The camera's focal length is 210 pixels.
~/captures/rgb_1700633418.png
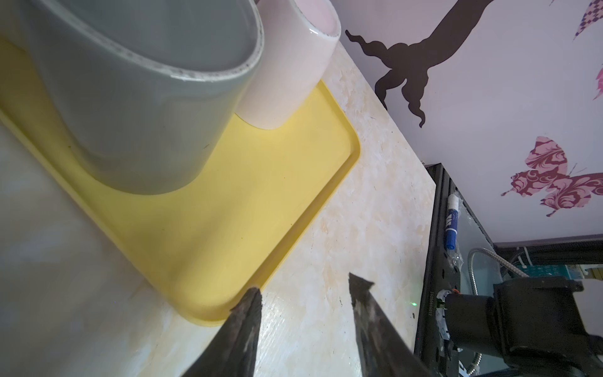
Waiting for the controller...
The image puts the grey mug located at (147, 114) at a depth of 7.7 centimetres.
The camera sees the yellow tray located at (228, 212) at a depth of 17.4 centimetres.
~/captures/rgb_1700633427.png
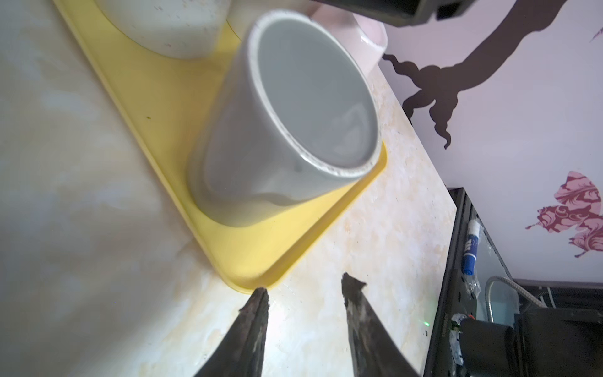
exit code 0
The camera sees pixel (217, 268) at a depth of 14.0 centimetres.
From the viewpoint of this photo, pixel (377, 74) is 39.6 centimetres away.
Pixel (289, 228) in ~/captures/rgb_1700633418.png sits 20.4 centimetres from the camera.
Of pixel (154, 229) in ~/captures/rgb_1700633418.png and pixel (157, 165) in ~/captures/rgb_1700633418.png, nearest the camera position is pixel (157, 165) in ~/captures/rgb_1700633418.png.
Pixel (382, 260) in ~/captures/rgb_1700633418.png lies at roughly 27.7 centimetres from the camera.
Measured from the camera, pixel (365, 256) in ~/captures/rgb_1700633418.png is 25.9 centimetres away.
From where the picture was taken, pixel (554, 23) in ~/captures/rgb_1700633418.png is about 30.5 centimetres away.
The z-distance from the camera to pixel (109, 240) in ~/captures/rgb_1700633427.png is 12.3 centimetres.
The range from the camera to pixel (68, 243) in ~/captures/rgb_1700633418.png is 11.9 centimetres.
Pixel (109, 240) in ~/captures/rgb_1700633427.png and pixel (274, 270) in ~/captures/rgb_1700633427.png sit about 10.8 centimetres from each other.
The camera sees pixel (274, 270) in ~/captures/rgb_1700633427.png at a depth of 17.1 centimetres.
